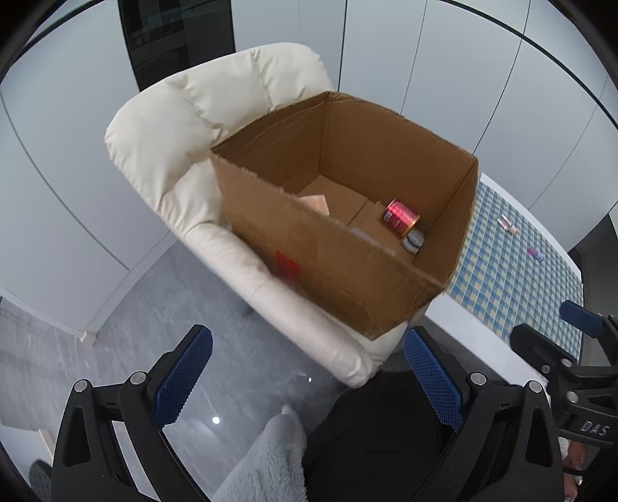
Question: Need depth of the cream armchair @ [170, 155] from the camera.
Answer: 29.2 centimeters

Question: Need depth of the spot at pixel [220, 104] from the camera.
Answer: 34.8 centimeters

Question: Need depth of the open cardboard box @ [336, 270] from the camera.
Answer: 26.6 centimeters

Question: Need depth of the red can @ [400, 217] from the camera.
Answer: 42.6 centimeters

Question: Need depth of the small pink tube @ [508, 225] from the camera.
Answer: 44.0 centimeters

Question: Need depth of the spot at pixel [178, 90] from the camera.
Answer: 28.1 centimeters

